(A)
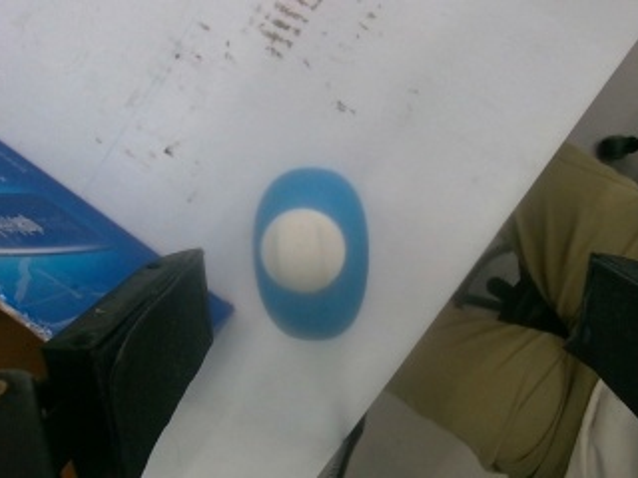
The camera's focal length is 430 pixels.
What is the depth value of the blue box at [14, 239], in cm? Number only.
25.2

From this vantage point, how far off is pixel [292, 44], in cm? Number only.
34.7

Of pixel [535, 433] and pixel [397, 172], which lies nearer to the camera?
pixel [397, 172]

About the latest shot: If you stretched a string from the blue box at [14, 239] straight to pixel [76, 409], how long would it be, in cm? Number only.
23.2

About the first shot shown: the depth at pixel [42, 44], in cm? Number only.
36.3

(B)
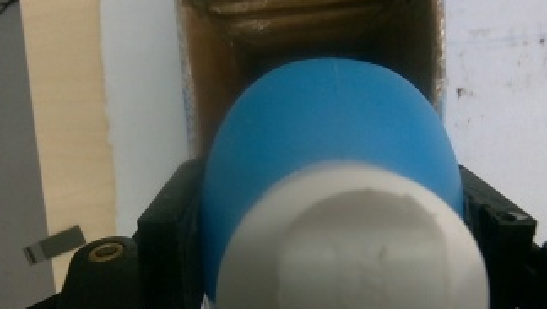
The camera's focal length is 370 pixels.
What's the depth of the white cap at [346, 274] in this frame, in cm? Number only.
5.5

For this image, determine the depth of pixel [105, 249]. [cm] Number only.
7.3

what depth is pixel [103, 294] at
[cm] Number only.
6.1

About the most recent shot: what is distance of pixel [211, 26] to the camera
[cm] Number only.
18.3

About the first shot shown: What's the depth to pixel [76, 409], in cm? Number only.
6.5

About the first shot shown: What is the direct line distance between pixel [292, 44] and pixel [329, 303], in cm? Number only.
24.5

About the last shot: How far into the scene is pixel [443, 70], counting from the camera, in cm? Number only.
14.0

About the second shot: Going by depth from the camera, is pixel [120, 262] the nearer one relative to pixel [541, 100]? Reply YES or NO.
YES

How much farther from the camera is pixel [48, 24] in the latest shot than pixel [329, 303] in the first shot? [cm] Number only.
16.2

